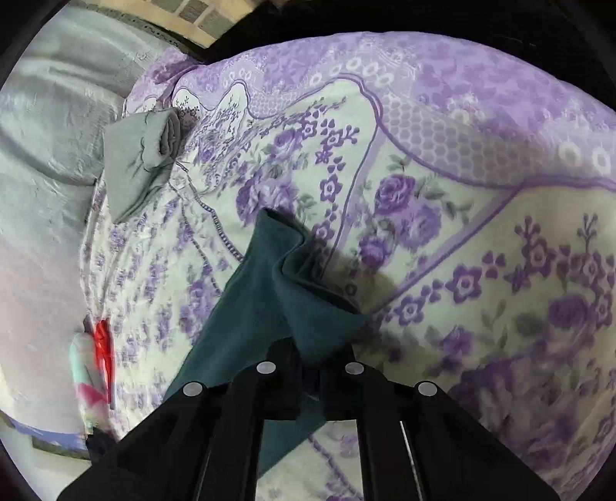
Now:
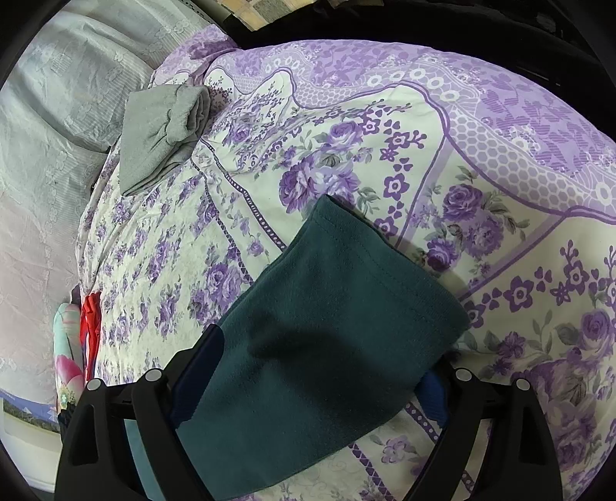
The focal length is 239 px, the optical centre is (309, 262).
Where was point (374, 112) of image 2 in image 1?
[311, 114]
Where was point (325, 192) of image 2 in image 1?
[271, 204]
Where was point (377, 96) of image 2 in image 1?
[318, 94]
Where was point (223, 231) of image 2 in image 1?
[198, 250]
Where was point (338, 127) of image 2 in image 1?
[280, 136]
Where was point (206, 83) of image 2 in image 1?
[174, 105]
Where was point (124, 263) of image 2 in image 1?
[126, 288]
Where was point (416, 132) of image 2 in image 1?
[349, 127]
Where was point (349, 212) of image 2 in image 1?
[288, 222]
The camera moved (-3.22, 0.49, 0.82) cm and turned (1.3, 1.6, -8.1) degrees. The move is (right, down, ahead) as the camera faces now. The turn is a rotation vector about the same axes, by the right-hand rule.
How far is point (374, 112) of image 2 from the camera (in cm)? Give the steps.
In image 1: (311, 114)
Lens distortion: too large to triangulate
Depth ≈ 13.5 cm
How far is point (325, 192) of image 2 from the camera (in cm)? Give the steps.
In image 1: (271, 204)
Lens distortion: small
With the camera's turn undone = (271, 204) rotated by (-1.3, -1.6, 8.1) degrees = (273, 204)
Parallax in x = 273 − 325 = -52 px
Pixels from centre = 273 − 309 = -36 px
Depth = (focal length × move right − pixels from centre × move ahead) ÷ parallax = (239 × (-3.22) − (-36) × 0.82) ÷ (-52) = (-769.58 − (-29.52)) ÷ (-52) = -740.06 ÷ (-52) = 14.2 cm
